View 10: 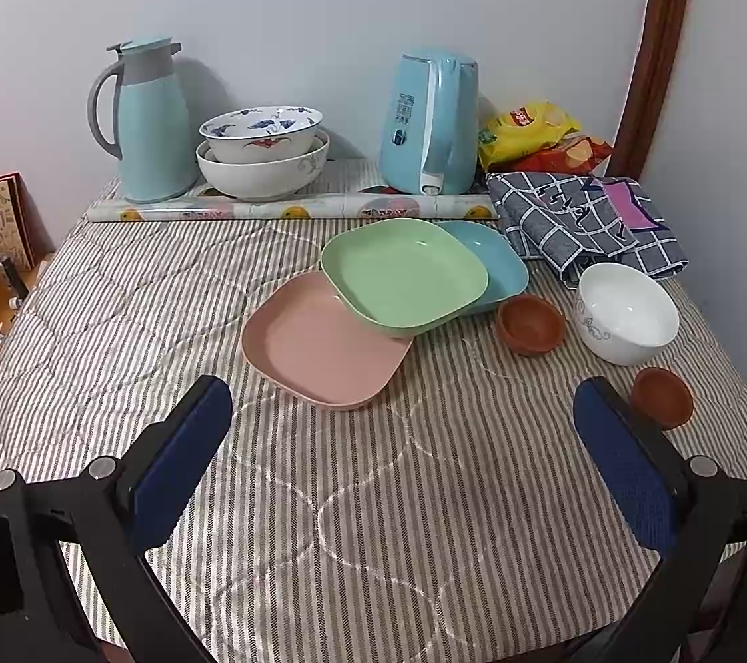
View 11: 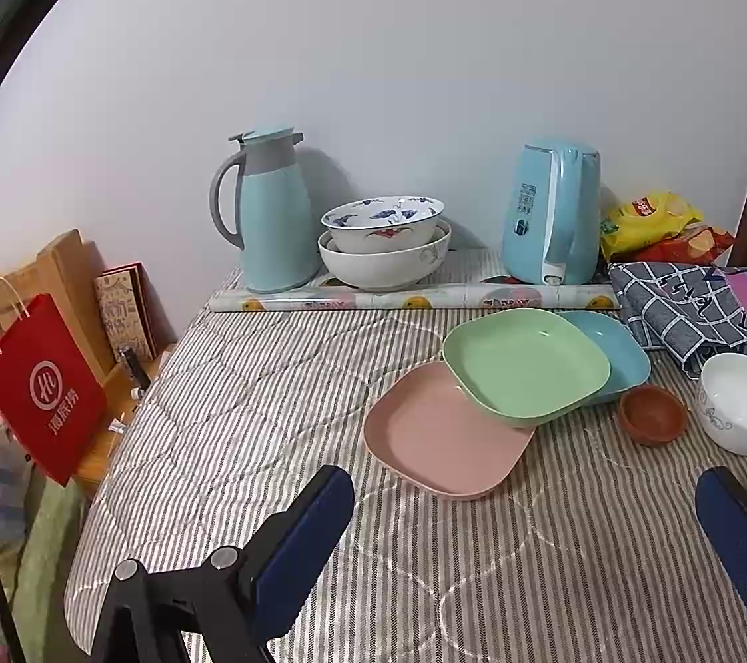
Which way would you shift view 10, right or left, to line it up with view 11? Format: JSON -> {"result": "right"}
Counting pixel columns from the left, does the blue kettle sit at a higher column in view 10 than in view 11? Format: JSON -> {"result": "no"}
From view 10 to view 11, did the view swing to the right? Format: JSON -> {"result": "no"}
